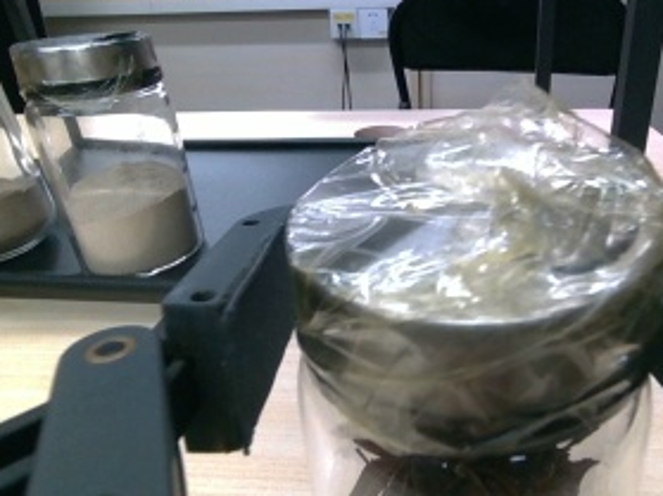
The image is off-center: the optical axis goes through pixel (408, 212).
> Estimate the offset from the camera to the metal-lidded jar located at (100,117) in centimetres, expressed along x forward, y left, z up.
(21.2, 12.7, 4.0)
